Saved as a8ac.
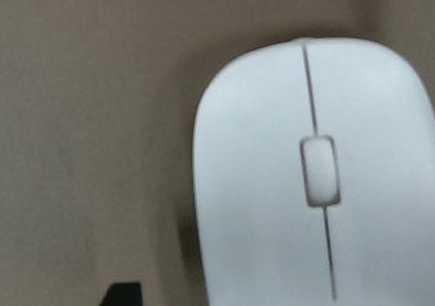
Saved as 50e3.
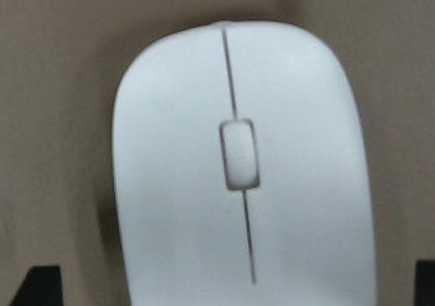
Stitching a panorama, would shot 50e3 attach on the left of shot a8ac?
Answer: no
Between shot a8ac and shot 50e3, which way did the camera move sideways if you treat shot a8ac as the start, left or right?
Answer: right
